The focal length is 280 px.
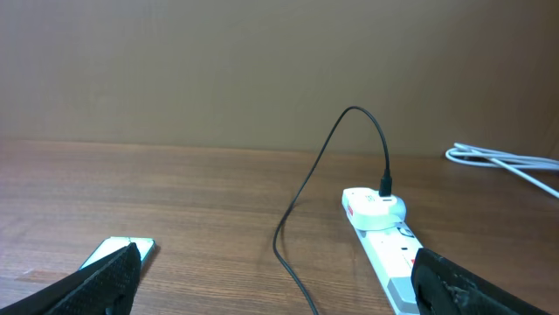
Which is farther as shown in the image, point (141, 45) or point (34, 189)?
point (141, 45)

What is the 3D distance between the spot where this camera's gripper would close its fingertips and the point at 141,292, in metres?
0.275

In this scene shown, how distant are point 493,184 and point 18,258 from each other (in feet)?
2.439

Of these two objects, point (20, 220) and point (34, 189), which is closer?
point (20, 220)

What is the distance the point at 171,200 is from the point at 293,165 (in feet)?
0.794

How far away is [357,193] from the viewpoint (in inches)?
16.28

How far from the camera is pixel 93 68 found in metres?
0.610

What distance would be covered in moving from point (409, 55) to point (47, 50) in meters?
0.751

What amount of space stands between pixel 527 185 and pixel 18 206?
2.868ft

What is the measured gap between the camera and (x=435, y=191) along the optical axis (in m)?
0.497

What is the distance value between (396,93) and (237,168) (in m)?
0.361

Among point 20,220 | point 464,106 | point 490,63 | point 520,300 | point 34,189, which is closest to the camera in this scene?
point 520,300

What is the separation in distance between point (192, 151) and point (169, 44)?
229 millimetres

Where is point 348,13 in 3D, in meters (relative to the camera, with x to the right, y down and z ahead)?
(0.134, -0.265, 0.524)

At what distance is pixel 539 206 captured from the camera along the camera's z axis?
17.91 inches

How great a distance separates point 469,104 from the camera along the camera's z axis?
576mm

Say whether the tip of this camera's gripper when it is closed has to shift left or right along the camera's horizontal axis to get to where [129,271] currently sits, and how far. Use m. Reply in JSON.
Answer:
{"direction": "left", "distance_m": 0.046}

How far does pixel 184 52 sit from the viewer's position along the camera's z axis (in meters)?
0.580

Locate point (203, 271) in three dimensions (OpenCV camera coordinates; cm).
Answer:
(-8.6, 13.4, 32.8)

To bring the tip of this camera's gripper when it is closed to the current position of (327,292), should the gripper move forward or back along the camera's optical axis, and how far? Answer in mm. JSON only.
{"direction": "forward", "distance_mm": 209}

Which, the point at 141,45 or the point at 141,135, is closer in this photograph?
the point at 141,45

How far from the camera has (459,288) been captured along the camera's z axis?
7.1 centimetres

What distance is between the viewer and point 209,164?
0.579 metres

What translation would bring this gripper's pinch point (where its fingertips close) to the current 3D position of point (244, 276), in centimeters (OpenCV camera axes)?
(-3.6, 10.2, 22.7)

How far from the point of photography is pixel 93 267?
0.074 m

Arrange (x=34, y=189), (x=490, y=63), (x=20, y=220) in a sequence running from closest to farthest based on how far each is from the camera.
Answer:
(x=20, y=220), (x=34, y=189), (x=490, y=63)

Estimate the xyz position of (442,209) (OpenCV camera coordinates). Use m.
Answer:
(0.263, 0.084, 0.447)
